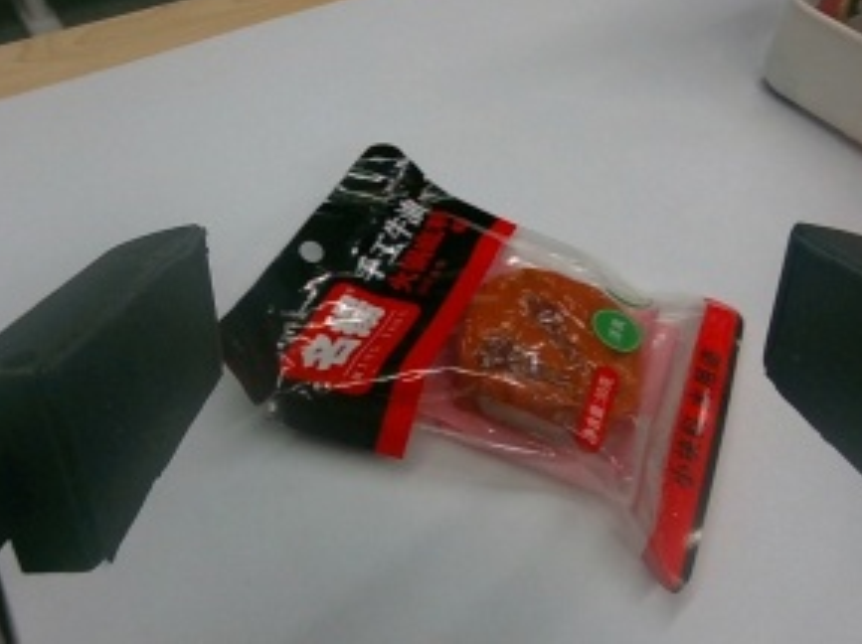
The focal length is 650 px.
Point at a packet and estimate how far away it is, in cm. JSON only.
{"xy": [425, 320], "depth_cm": 20.8}
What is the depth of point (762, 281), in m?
0.26
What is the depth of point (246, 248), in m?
0.24
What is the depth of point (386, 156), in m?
0.25
